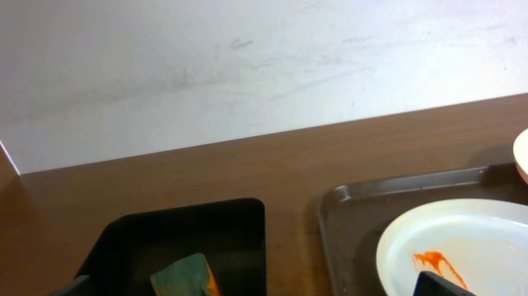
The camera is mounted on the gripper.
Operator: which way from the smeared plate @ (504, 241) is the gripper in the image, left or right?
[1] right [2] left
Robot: 2
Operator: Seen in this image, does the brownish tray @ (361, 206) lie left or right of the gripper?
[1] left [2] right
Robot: 2
